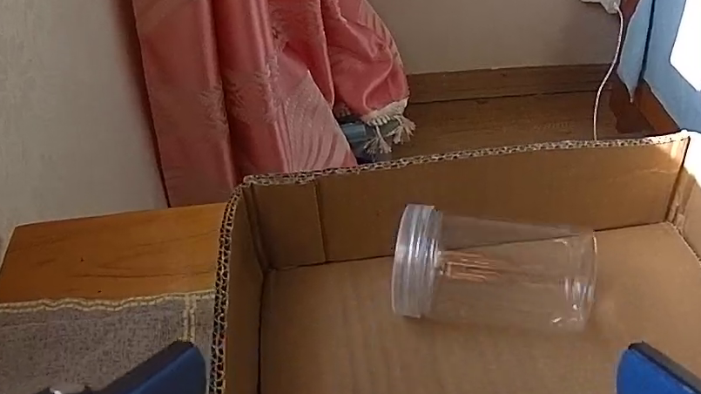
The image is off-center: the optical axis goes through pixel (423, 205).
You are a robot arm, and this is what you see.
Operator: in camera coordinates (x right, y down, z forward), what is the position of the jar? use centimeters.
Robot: 4.1, 4.1, 30.9
